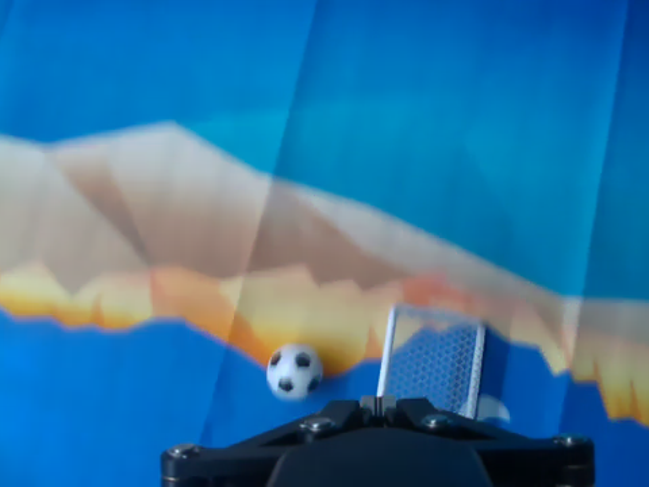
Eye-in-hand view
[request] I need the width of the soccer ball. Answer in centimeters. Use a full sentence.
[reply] The span of the soccer ball from edge to edge is 3.3 centimeters.
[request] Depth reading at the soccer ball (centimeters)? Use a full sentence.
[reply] The depth of the soccer ball is 36.1 centimeters.
